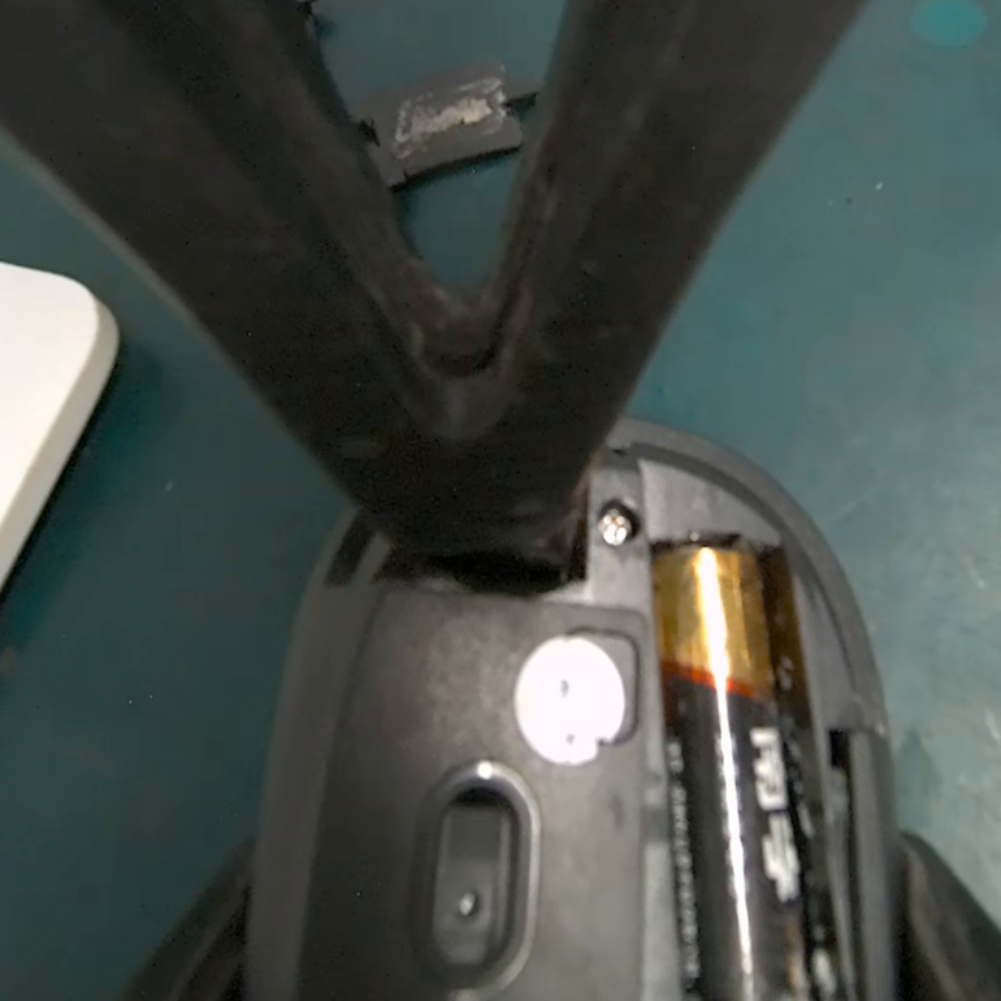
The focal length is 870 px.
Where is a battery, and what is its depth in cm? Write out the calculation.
Pixel: (758, 954)
Endpoints: (669, 799), (806, 784)
Size in the image = sqrt((806 - 669)**2 + (799 - 784)**2) = 138 px
Physical size ~ 1.1 cm
Distance = focal length * physical size / size in the image = 870 * 1.1 / 138 = 6.9 cm
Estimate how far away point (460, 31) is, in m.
0.156
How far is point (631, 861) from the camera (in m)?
0.067
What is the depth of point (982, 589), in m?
0.108
